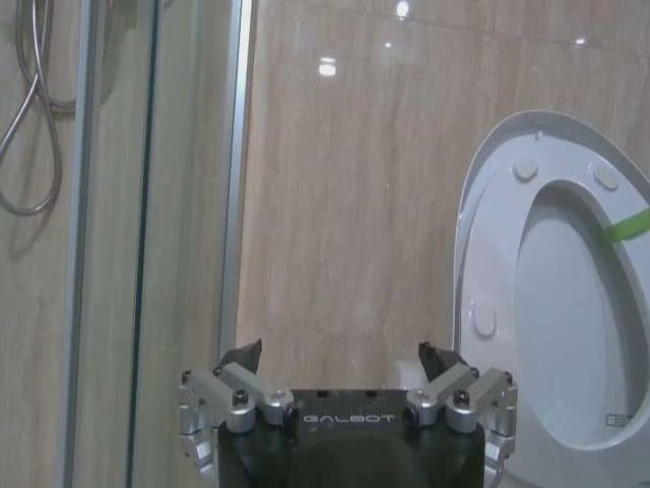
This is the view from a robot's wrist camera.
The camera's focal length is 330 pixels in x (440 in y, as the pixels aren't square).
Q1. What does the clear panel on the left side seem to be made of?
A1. Clear glass

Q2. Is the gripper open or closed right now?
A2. The gripper is open, with its two fingers spread apart.

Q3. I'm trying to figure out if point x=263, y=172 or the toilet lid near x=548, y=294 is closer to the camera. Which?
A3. the toilet lid near x=548, y=294

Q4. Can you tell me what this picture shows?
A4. A robot gripper is in a bathroom with beige, shiny surfaces, a white toilet on the right and a glass partition with a metal hose behind it on the left.

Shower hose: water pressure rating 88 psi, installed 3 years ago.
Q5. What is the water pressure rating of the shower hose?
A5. 88 psi

